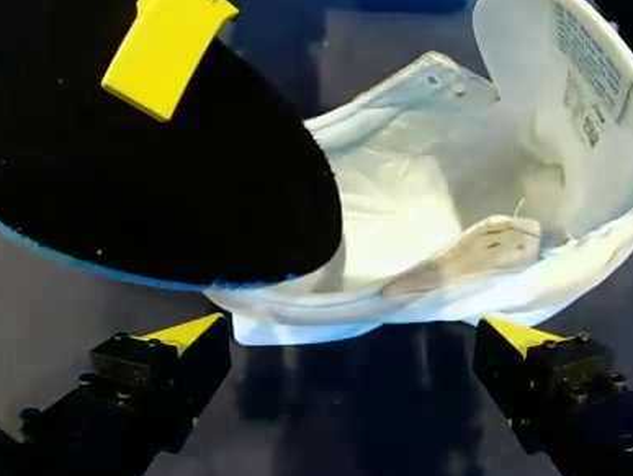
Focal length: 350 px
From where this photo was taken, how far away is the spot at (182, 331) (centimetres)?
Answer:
Around 9.1 centimetres.
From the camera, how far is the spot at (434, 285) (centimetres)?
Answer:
Estimated at 11.0 centimetres.
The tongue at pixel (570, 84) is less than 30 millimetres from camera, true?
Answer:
no
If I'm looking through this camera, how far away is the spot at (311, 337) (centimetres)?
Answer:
It's about 19.1 centimetres away.
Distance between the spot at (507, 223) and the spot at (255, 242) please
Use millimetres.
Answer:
73 millimetres
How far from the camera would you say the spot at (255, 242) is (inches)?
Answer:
Roughly 3.6 inches.
